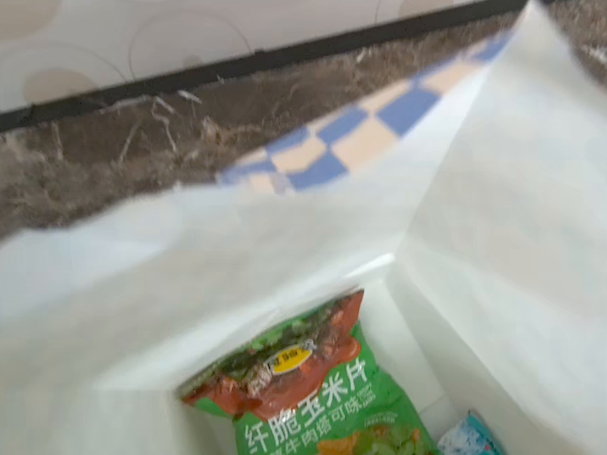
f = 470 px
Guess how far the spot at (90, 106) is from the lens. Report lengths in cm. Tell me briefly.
Somewhere near 42.4 centimeters.
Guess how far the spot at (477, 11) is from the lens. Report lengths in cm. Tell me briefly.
Somewhere near 42.9 centimeters.
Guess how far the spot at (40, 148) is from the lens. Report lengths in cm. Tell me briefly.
Somewhere near 41.0 centimeters.
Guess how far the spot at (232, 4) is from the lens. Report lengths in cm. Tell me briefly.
Somewhere near 40.6 centimeters.
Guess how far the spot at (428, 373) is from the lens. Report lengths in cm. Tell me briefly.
Somewhere near 32.4 centimeters.
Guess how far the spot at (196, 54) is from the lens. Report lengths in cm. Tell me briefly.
Somewhere near 44.3 centimeters.
